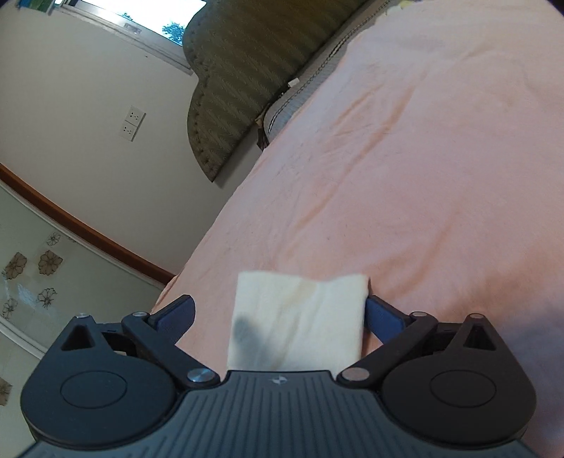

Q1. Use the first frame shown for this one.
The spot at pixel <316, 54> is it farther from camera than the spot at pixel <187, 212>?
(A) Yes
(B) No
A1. (B)

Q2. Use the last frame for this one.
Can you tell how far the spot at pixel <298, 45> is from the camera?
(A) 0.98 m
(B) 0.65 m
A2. (A)

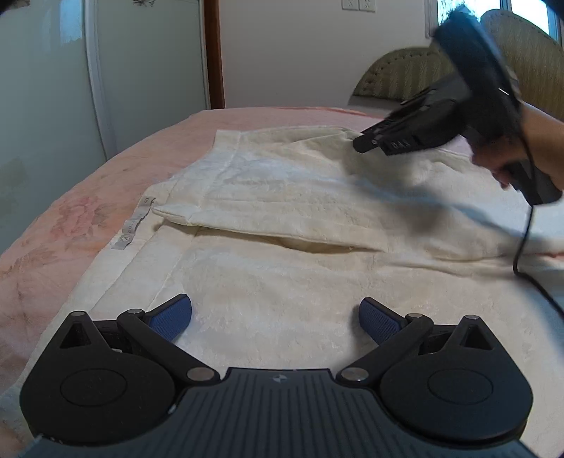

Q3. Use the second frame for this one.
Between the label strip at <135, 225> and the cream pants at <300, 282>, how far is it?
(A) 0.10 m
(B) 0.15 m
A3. (B)

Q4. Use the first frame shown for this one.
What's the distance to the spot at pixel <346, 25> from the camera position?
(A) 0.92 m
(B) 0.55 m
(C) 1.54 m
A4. (A)

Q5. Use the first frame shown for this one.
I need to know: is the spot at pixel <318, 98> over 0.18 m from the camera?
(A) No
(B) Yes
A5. (B)

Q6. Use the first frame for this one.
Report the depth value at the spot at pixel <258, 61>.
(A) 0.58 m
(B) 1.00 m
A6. (B)

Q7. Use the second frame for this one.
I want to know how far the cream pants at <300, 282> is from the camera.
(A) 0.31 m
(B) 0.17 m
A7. (B)

